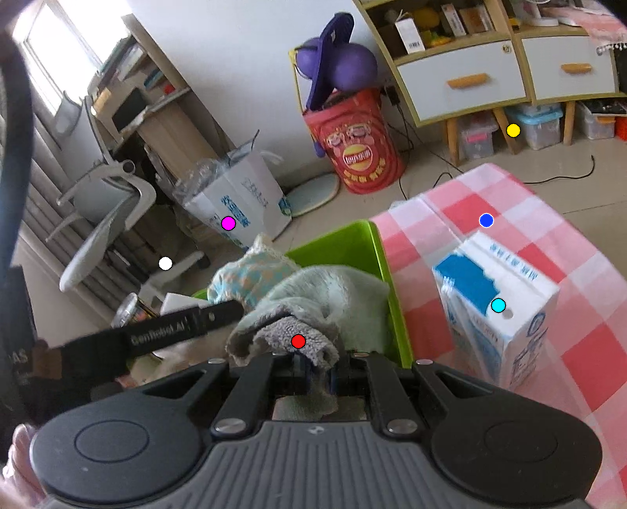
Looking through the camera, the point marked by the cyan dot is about 11.8 cm away.
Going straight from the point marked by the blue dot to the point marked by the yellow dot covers 77.4 cm.
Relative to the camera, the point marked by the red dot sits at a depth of 10.8 cm.
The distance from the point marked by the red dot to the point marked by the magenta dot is 102.6 cm.
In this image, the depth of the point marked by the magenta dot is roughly 105.9 cm.
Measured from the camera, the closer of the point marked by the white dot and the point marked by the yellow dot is the point marked by the yellow dot.
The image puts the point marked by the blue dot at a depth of 28.3 cm.
